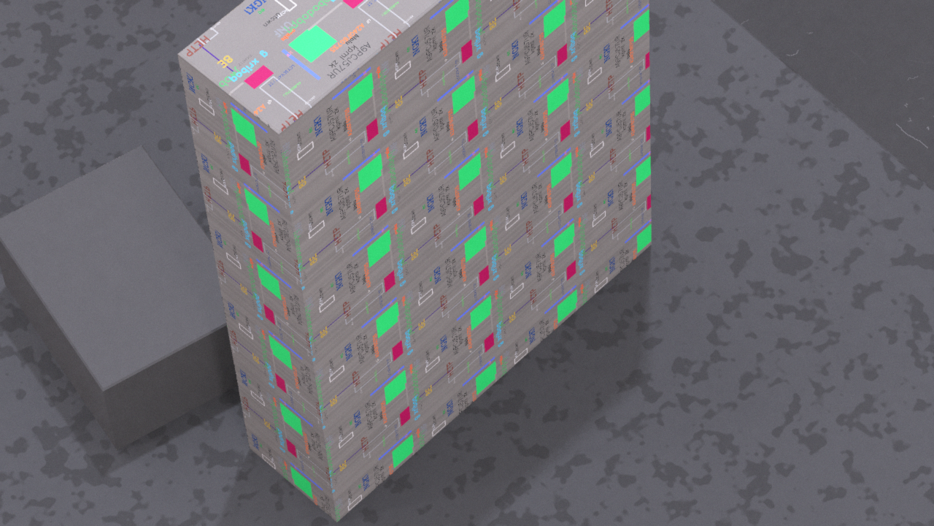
<question>Give the depth of point (889, 381) relative to the camera.</question>
<answer>The distance from the camera to point (889, 381) comes out to 164 centimetres.</answer>
<question>Under 260 centimetres from the camera, the box at (408, 207)?</question>
<answer>yep</answer>
<question>What's the camera depth reading for point (769, 229)?</question>
<answer>The estimated depth of point (769, 229) from the camera is 169 centimetres.</answer>
<question>Now determine: point (702, 288) or point (251, 159), which is farther from the camera?</question>
<answer>Measured from the camera, the farther of point (702, 288) and point (251, 159) is point (702, 288).</answer>
<question>depth of point (533, 201)</question>
<answer>As far as I can tell, point (533, 201) is 157 centimetres from the camera.</answer>
<question>Tell me the distance from the camera to point (624, 220).</question>
<answer>The distance from the camera to point (624, 220) comes out to 165 centimetres.</answer>
<question>Depth reading at point (355, 481)?</question>
<answer>The depth of point (355, 481) is 160 centimetres.</answer>
